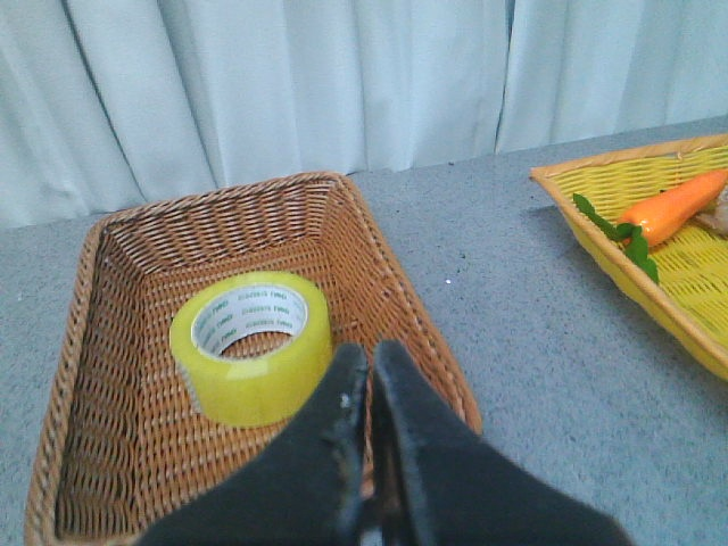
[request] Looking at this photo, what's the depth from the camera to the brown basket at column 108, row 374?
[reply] 0.397 m
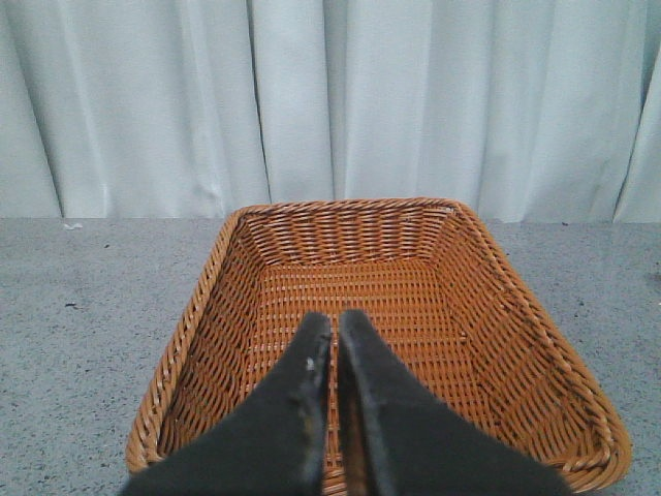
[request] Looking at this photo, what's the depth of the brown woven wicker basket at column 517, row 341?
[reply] 0.339 m
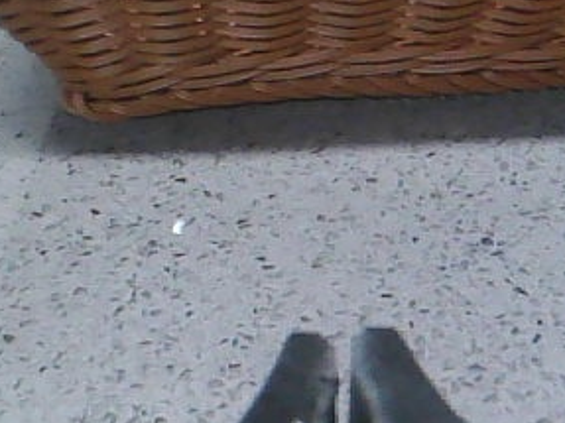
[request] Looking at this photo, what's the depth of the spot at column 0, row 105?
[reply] 0.269 m
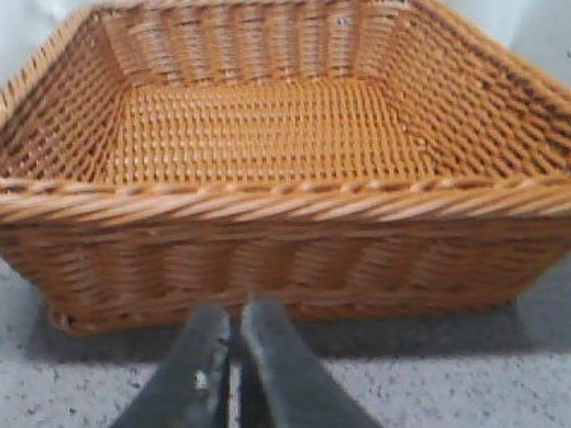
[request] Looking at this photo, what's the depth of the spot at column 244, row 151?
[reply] 0.403 m
